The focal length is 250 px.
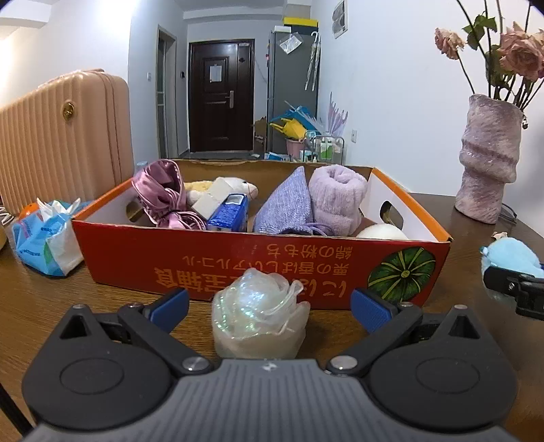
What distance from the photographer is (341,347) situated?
0.164 m

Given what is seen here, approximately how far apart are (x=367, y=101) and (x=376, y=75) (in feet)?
0.640

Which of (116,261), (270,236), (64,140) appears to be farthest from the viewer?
(64,140)

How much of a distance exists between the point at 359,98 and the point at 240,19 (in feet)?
11.190

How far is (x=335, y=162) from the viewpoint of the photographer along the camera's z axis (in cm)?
184.2

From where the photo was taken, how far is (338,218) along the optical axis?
219 mm

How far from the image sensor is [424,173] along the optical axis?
2.892 ft

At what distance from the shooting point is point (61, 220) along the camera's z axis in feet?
0.703

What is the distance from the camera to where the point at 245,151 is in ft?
14.602

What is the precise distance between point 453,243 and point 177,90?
4162 millimetres

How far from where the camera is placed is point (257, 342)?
0.125 m

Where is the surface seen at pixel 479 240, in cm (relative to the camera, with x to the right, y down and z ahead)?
(33.8, 2.1, 30.8)

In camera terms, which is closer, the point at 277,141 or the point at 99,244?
the point at 99,244

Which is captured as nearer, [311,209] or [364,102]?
[311,209]

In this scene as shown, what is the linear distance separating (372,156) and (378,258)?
1.365 metres

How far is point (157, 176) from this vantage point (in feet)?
0.843

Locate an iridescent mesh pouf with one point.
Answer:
[258, 313]

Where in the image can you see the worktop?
[51,306]

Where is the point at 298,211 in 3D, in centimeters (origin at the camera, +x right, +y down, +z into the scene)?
(2.5, -1.4, 22.9)

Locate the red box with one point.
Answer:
(238,269)
